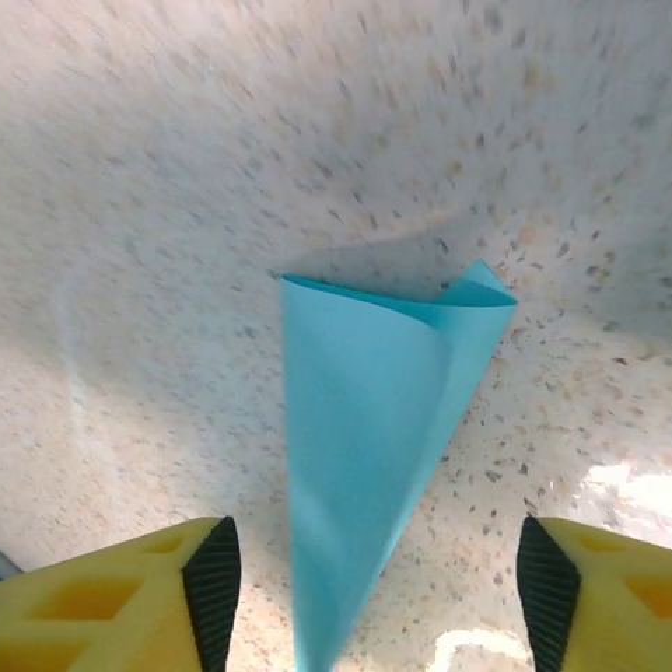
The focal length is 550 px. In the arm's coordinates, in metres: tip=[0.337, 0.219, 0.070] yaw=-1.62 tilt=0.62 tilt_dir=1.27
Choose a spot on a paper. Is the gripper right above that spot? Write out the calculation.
Paper: at (368, 434)
Where the gripper would land: (517, 410)
Offset right in the image ≈ -0.044 m
Offset up in the image ≈ -0.018 m
Image right, in the arm's axes = (cos(yaw), sin(yaw)) = (cos(-1.62), sin(-1.62)) = (-0.049, -0.999)
Image up, in the arm's axes = (-sin(yaw), cos(yaw)) = (0.999, -0.049)
Move = offset right × image right + offset up × image up = -0.044 × (-0.049, -0.999) + (-0.018) × (0.999, -0.049) = (-0.016, 0.045) m
Target = tip + move = (0.337, 0.219) + (-0.016, 0.045) = (0.321, 0.264) m
Distance to move = √((-0.016)² + 0.045²) = 0.048 m
Lined up (within 0.02 m)? 0.048 ≥ 0.02, so no
